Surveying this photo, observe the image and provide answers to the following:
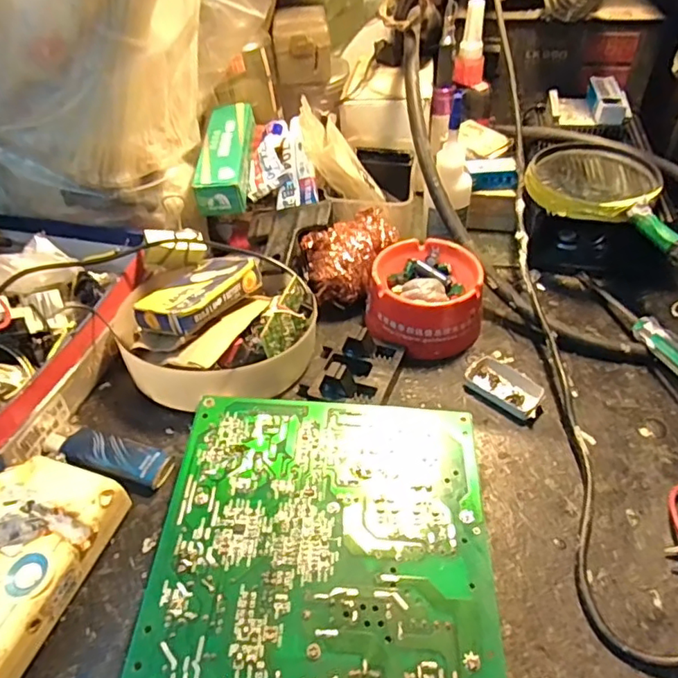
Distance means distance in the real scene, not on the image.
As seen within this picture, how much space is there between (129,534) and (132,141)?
0.877 feet

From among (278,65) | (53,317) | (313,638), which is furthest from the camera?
(278,65)

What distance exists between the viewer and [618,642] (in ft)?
0.851

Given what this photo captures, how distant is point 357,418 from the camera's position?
0.313 m

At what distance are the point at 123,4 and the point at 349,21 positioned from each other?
324mm

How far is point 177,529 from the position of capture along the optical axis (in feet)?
0.874

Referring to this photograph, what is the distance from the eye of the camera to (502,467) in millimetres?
331

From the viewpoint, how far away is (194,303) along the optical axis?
359 mm

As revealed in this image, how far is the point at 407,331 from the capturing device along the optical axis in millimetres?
387

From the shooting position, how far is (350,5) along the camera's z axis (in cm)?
59.8

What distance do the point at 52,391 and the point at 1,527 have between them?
9.0 cm

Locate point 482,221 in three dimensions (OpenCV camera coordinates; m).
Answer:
(0.130, -0.106, 0.499)

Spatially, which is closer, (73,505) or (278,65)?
(73,505)

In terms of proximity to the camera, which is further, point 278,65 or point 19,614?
point 278,65

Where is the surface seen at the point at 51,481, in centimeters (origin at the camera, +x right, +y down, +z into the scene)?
(-15.3, 7.6, 29.4)

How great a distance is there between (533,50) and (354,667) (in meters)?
0.546

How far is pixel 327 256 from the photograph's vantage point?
1.373 feet

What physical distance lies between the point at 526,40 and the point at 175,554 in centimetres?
53.7

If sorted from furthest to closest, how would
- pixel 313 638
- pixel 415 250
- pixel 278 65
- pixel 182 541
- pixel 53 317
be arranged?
pixel 278 65, pixel 415 250, pixel 53 317, pixel 182 541, pixel 313 638

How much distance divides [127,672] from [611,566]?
0.779 ft

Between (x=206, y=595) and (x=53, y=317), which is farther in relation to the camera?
(x=53, y=317)

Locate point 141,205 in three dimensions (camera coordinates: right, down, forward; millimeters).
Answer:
(-150, -101, 420)

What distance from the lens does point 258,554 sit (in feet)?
0.852
